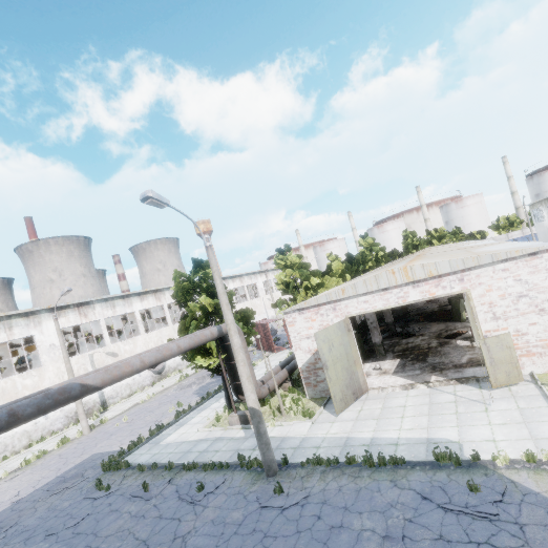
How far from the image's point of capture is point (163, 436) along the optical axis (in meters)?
19.2

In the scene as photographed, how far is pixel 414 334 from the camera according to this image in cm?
2483

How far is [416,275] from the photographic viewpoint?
15.2 m

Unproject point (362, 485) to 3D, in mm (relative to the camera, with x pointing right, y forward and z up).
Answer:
(2681, 9893, -6407)

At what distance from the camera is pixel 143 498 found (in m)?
12.8

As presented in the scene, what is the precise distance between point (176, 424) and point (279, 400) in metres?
7.76

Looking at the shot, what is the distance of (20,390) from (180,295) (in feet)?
54.5

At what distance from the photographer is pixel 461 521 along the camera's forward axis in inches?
300

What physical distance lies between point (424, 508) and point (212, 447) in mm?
10218

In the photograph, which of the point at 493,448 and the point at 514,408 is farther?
the point at 514,408

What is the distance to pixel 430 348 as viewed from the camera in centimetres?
2073

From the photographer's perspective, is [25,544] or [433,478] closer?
[433,478]

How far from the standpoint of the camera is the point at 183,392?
28.5m

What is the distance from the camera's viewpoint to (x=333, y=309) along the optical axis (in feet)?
56.9

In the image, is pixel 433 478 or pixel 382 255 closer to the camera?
pixel 433 478

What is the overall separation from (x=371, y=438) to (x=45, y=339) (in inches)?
1064

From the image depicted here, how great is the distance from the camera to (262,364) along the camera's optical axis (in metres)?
30.1

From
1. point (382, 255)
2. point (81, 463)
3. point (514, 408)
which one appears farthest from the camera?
point (382, 255)

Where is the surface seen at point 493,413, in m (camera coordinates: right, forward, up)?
(7.88, 11.68, -5.01)

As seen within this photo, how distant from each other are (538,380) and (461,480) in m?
6.64

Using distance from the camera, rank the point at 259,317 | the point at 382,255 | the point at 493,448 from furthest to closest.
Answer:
1. the point at 382,255
2. the point at 259,317
3. the point at 493,448

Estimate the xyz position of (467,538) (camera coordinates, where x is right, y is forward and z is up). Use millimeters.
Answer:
(4274, 7140, -5842)

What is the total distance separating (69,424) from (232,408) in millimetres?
17334
